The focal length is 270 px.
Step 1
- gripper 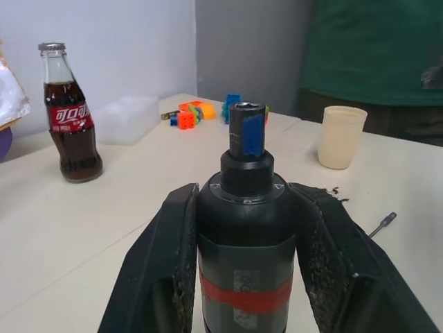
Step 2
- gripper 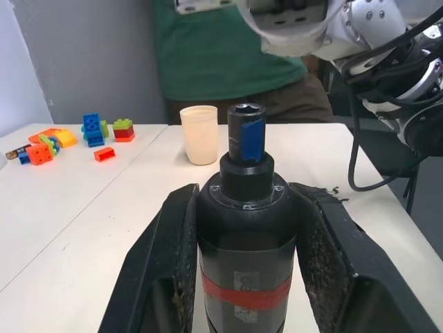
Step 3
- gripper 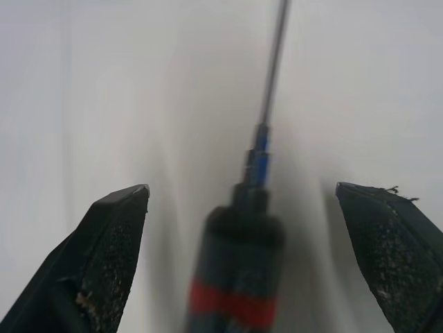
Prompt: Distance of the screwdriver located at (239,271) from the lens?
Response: 88 mm

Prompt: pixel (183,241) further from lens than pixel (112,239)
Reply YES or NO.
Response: YES

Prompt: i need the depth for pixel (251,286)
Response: 87 mm

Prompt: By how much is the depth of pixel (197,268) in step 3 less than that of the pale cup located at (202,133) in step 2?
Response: 338 mm

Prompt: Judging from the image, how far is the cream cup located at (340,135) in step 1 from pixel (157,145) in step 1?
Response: 321 mm

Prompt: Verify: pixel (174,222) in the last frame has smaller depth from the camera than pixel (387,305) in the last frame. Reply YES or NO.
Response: NO

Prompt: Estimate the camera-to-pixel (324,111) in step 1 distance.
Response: 419 mm

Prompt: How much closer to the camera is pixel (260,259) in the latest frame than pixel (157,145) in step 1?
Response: 432 mm

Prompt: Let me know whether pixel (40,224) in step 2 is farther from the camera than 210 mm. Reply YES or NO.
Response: YES

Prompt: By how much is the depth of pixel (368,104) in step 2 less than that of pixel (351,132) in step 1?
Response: 126 mm

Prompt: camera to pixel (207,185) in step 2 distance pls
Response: 88 mm

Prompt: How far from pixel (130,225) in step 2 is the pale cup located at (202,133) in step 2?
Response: 179 mm

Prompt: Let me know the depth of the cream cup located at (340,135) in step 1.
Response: 404 mm

